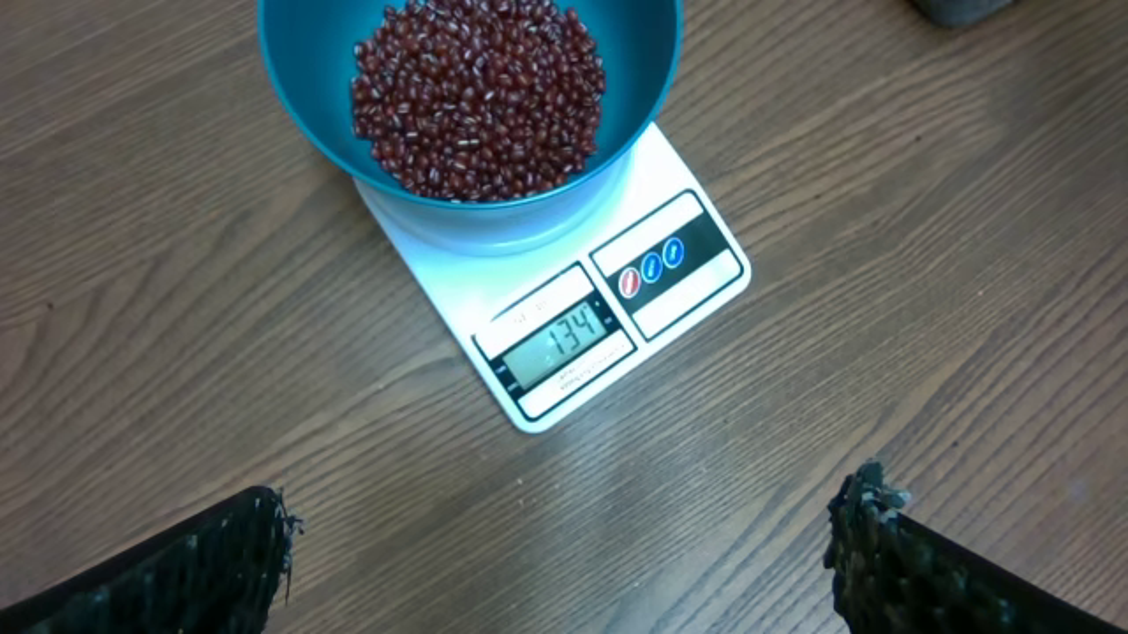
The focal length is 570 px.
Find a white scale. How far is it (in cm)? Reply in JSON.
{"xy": [570, 289], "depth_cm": 29.3}
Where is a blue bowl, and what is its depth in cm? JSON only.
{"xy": [311, 29], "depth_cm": 24.4}
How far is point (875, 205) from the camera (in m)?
0.335
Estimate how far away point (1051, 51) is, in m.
0.360
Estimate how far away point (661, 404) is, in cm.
30.8
